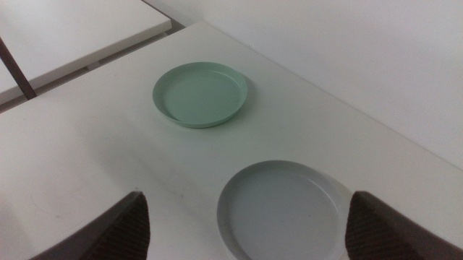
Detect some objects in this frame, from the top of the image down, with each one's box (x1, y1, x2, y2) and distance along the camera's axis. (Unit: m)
- green plate: [153, 62, 247, 128]; 0.669 m
- gray plate: [217, 161, 349, 260]; 0.487 m

